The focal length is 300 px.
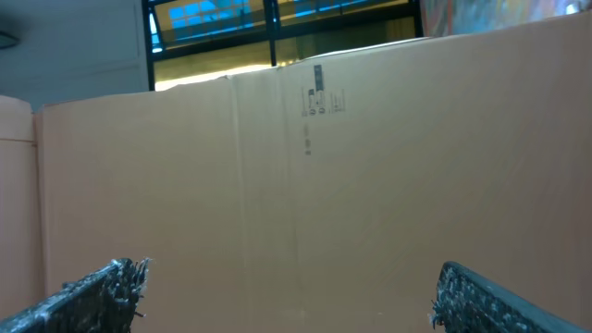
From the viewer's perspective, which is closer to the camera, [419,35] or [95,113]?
[95,113]

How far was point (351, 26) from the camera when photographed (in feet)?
8.582

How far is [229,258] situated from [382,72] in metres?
0.622

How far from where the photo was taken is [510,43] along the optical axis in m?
0.663

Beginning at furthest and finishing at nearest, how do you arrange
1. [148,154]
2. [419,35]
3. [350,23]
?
1. [350,23]
2. [419,35]
3. [148,154]

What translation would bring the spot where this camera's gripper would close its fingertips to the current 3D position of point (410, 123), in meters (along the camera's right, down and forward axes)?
(0.278, -0.134, 0.616)

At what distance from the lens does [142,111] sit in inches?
34.65

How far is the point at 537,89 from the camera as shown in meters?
0.651

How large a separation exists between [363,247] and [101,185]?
79.1 cm

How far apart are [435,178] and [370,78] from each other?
0.932 ft

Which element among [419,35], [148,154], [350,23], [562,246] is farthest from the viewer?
[350,23]

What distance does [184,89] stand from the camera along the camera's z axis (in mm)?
848

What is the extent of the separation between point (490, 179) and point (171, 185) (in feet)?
2.670

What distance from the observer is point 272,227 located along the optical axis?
30.98 inches

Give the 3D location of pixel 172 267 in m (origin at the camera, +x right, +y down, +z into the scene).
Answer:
(-0.344, 0.293, 0.850)

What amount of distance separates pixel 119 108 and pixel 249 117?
41.9cm

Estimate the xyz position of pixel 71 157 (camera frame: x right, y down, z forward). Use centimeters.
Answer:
(-70.1, -2.3, 94.0)

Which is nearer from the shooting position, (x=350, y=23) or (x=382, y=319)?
(x=382, y=319)

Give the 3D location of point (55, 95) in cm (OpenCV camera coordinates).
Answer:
(-247.9, -72.4, 310.1)

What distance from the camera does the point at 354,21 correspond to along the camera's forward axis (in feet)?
8.549

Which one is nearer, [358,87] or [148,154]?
[358,87]

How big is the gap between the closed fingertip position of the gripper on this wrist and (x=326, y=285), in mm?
715

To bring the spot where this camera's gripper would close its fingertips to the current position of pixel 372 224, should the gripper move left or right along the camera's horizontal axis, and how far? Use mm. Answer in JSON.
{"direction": "right", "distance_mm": 192}

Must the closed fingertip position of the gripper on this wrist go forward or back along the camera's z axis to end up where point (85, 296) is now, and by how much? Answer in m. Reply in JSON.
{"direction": "back", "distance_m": 0.025}

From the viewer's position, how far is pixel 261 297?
79.1cm

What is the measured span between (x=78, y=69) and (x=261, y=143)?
3.225m

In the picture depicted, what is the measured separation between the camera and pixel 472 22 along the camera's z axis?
1377 mm
